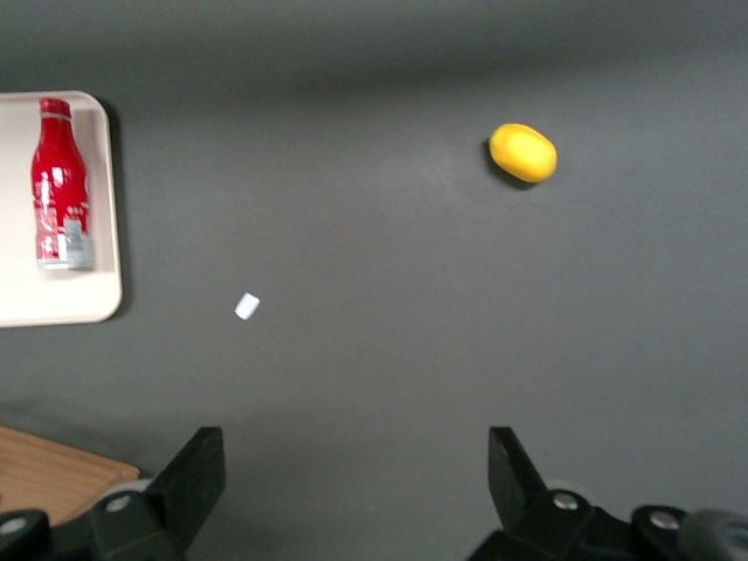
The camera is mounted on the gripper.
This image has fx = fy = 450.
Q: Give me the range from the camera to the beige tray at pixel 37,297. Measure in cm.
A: 52.4 cm.
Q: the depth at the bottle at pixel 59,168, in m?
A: 0.480 m.
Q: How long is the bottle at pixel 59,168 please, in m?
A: 0.184 m.
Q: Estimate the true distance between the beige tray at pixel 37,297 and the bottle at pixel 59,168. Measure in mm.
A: 157 mm.
